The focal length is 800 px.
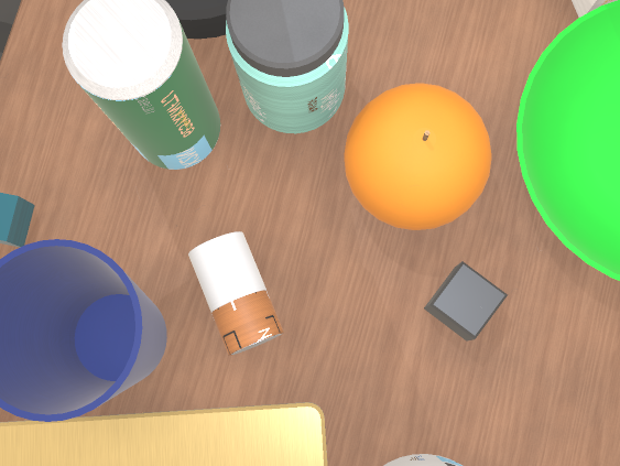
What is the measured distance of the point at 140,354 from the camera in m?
0.354

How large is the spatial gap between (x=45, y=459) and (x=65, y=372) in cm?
5.4

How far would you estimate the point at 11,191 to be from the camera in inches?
18.71

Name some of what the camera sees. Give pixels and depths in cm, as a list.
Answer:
- jar (289, 45): 37.4 cm
- block (465, 302): 42.9 cm
- battery (235, 292): 42.9 cm
- can (142, 74): 34.4 cm

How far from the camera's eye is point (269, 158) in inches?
18.70

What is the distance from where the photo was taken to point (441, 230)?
466 millimetres

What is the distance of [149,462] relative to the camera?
1.432 ft

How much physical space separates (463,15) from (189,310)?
240 mm

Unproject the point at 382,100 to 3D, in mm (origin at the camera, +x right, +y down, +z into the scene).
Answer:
(38, -69, 417)

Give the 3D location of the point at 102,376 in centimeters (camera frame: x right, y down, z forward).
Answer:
(-11.7, 8.1, 45.2)

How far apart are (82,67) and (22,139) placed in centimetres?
15.5

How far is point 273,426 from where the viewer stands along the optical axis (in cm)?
43.8

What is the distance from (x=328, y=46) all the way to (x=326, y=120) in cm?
9.7

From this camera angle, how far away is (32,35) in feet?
1.611

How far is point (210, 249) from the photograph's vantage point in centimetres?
43.4
